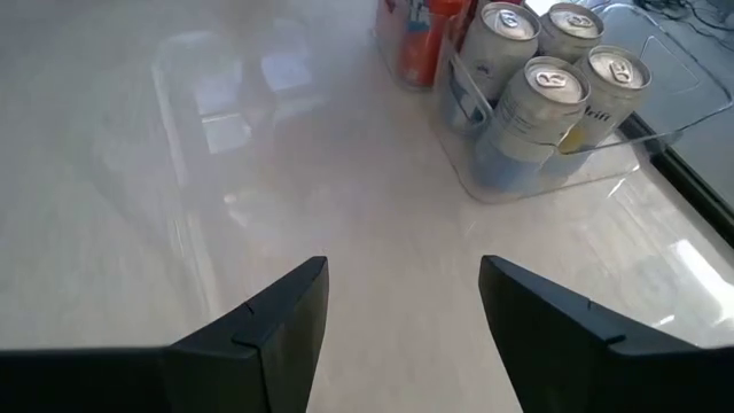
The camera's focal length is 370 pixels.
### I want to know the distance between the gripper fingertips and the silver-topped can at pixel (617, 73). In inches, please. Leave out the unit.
12.5

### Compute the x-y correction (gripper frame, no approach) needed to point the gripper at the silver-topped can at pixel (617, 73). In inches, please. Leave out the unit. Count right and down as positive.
(7.8, -2.0)

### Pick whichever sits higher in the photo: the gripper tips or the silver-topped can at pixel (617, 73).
the silver-topped can at pixel (617, 73)

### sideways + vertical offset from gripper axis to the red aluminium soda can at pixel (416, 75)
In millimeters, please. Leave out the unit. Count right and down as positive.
(40, -47)

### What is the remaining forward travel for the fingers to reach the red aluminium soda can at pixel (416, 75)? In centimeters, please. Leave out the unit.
37.4

